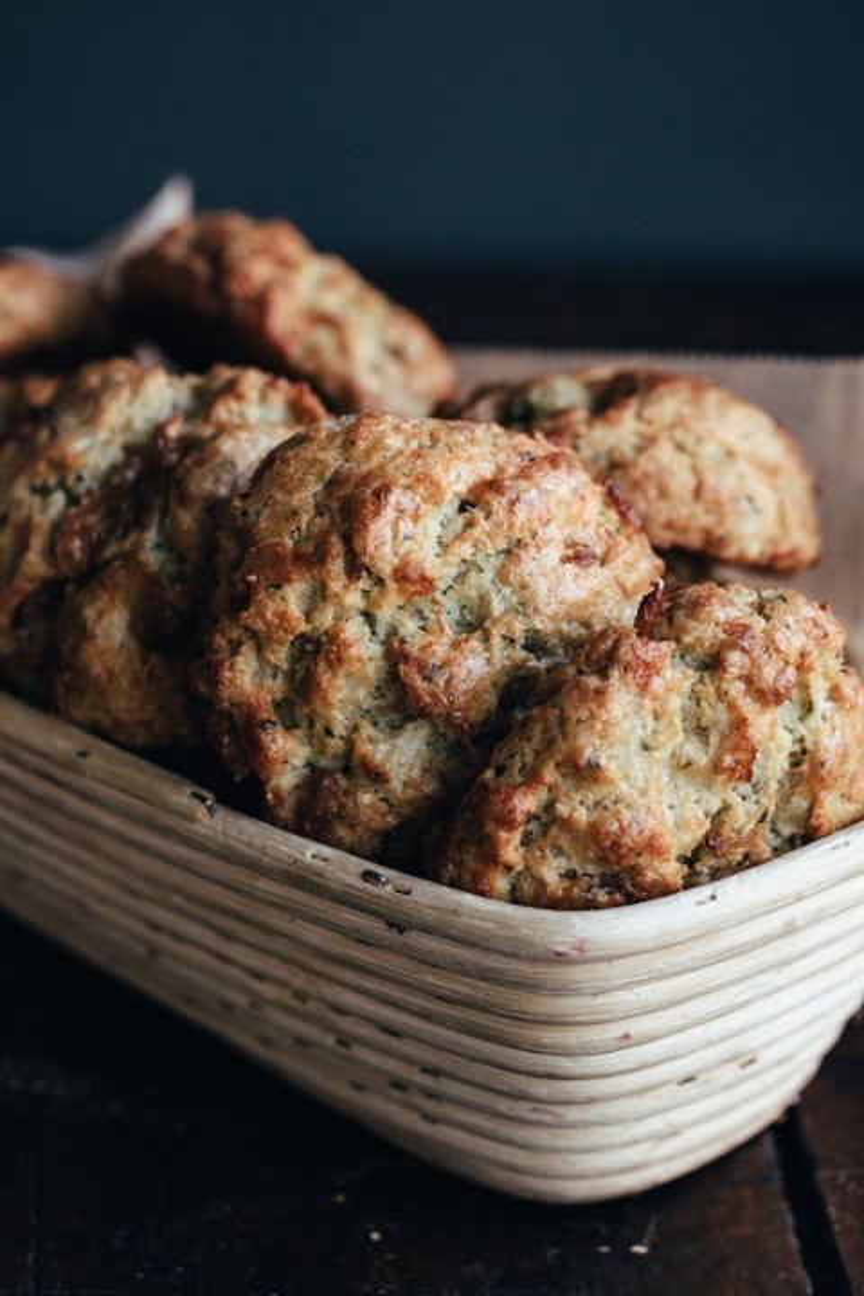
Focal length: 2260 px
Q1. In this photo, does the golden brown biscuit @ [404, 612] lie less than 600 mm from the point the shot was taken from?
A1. Yep.

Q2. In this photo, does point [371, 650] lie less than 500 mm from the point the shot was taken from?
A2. Yep.

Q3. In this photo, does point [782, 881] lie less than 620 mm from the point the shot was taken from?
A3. Yep.

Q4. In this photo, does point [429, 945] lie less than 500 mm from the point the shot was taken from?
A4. Yep.

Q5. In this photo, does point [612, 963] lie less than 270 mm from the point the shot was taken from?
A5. Nope.

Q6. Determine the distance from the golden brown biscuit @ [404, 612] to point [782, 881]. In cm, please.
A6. 7.9 cm.

